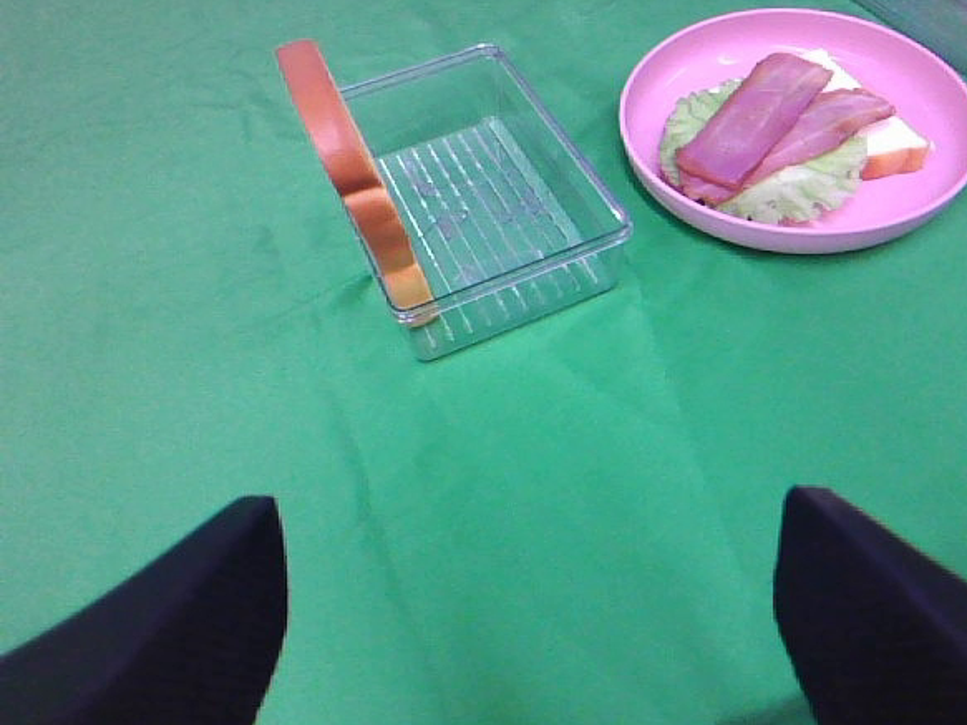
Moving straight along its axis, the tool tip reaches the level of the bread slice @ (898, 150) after 0.384 meters.
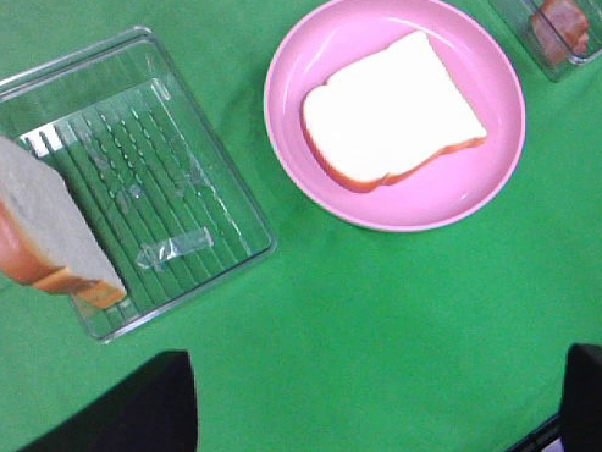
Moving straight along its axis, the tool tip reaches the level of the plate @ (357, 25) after 0.440 meters.
